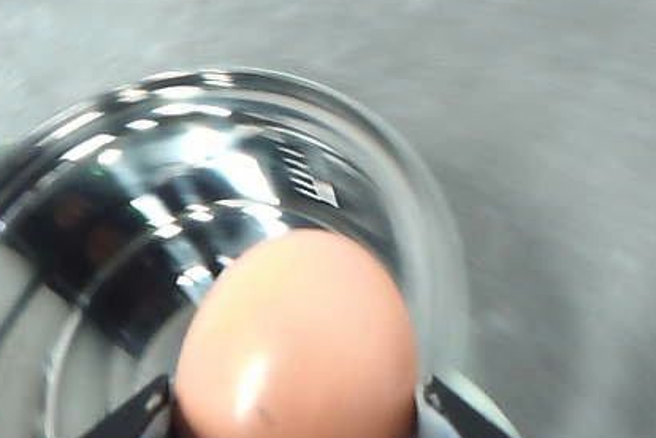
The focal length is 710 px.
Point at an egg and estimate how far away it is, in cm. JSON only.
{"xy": [293, 392], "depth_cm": 10.6}
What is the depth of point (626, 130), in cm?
42.5
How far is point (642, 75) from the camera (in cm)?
44.1
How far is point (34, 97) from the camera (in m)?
0.579
